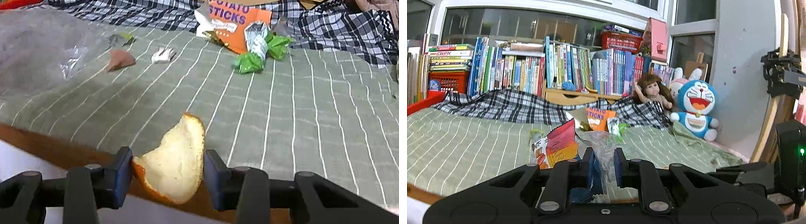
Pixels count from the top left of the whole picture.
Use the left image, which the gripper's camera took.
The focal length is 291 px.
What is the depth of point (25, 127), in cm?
29.5
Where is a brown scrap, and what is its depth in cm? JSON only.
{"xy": [120, 62], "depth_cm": 42.4}
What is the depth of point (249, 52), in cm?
43.1
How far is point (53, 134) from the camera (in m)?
0.28
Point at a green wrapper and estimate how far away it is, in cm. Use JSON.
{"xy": [259, 55], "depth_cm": 41.7}
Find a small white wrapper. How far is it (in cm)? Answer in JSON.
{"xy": [162, 55], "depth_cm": 45.0}
